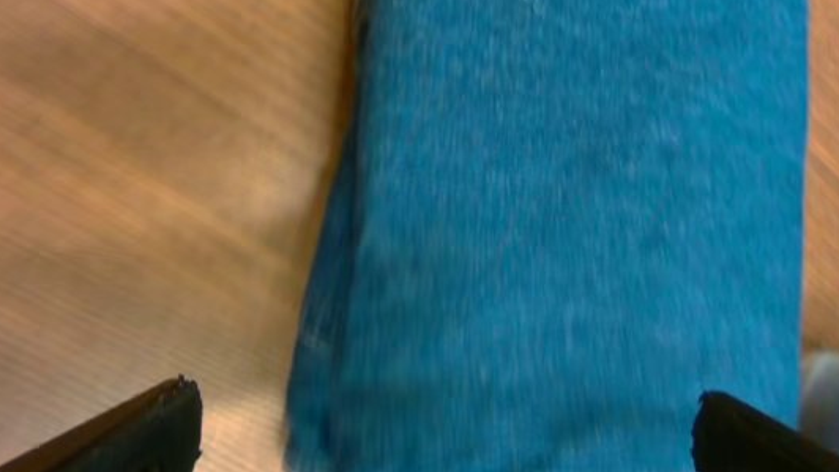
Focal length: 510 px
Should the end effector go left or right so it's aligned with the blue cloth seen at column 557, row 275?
right
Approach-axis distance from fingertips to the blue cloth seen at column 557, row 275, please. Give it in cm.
9.3 cm
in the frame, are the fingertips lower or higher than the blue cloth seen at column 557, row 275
lower
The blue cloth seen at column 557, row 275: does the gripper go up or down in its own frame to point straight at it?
down
